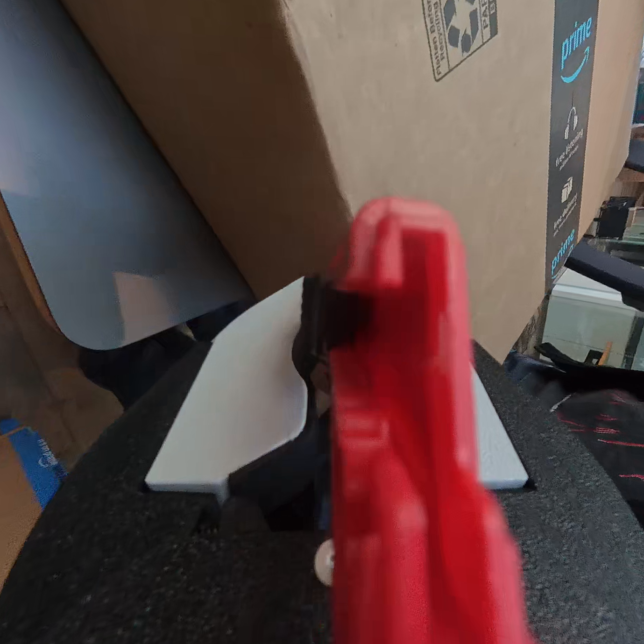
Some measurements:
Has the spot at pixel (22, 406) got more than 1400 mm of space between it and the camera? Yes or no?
No.
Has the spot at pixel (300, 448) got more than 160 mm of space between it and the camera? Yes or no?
No.
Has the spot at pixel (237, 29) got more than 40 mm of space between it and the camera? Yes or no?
Yes.
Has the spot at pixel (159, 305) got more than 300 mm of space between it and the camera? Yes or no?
No.
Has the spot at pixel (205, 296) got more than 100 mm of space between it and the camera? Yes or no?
Yes.
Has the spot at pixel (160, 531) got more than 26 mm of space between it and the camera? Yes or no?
Yes.
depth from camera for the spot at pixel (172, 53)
Approximately 127 mm.
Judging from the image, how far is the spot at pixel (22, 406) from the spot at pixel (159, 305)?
Approximately 807 mm.
